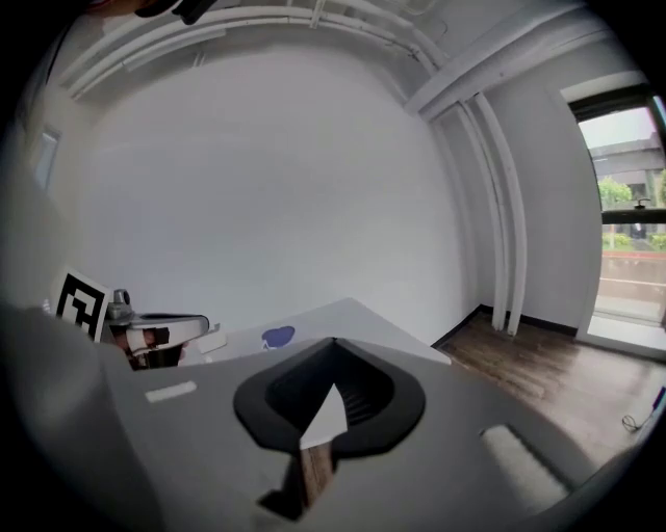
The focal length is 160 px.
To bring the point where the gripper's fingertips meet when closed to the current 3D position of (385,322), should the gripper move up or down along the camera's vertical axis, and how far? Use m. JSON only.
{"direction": "down", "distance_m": 0.145}

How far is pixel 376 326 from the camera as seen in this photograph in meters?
0.491

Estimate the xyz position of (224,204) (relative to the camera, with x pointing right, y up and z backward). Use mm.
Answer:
(-506, 276, -605)

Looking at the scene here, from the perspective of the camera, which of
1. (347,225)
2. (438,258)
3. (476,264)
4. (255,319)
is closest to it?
(255,319)

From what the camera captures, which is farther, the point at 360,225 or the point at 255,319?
the point at 360,225

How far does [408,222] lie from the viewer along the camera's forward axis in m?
0.922

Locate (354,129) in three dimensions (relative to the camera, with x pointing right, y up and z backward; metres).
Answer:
(0.117, 0.823, -0.777)

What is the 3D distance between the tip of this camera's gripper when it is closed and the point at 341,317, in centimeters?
52.7

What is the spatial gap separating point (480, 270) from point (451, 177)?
931mm

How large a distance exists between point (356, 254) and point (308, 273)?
0.887 ft

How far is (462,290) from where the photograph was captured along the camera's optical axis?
1.169 meters

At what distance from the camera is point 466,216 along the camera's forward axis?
1143 mm

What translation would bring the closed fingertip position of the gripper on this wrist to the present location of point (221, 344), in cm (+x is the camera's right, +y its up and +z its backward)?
(-46.7, -28.2, -42.1)

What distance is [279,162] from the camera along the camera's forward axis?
0.668 m

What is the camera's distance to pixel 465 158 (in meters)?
0.968

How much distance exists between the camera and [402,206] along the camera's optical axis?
35.44 inches

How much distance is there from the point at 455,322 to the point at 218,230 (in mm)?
1844

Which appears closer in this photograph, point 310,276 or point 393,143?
point 310,276

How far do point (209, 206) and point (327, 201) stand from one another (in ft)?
1.853

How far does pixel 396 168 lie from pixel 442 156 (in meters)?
0.628

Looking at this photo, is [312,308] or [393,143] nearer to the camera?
[312,308]

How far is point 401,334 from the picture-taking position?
421 mm

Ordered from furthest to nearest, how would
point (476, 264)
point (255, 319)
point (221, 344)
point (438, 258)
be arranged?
point (476, 264) > point (438, 258) > point (255, 319) > point (221, 344)

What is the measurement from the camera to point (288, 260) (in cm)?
71.5

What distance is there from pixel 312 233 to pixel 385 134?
2.796 feet

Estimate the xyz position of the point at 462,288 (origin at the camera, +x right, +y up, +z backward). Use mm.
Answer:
(1135, -214, -1165)

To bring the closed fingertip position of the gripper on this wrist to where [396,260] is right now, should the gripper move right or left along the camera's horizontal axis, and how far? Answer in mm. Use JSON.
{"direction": "right", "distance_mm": 379}
